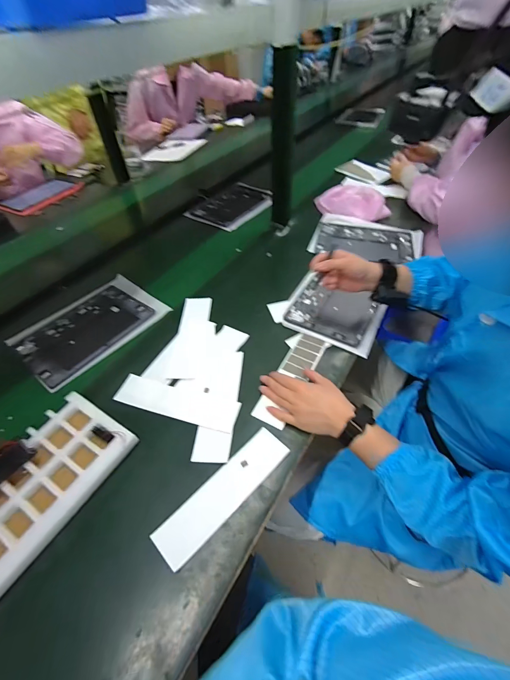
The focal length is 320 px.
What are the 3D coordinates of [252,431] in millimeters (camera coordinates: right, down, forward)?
(-4, 149, 514)

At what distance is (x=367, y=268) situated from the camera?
1.953 ft

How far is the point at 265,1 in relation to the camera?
57.8cm

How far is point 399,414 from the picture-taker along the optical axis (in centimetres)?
62.8

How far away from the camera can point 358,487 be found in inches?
22.94

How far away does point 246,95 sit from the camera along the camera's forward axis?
1721 mm

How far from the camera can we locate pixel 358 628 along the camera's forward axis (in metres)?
0.25

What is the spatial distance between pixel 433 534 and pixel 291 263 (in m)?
0.61

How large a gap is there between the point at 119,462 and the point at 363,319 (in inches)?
20.83

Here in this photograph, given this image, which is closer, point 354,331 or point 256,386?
point 256,386

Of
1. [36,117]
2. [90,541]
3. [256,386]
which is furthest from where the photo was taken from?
[36,117]

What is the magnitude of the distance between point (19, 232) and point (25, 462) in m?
0.84

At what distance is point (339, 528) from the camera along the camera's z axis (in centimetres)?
58.7

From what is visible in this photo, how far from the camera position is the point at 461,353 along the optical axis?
0.46 m

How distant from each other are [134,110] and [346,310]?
1.59 m

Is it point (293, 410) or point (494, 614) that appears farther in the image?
point (494, 614)

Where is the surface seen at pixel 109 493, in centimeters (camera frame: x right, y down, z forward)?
(-21.0, 22.2, 45.6)

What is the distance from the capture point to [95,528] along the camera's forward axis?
1.397 feet

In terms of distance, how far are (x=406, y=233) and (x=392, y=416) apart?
0.52m

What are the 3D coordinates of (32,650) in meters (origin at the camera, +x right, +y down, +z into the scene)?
(-0.246, 0.343, 0.349)

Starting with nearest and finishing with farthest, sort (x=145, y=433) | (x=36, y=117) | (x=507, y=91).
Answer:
(x=507, y=91) → (x=145, y=433) → (x=36, y=117)

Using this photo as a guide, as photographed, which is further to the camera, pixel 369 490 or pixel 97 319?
pixel 97 319

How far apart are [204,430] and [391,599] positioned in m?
0.86
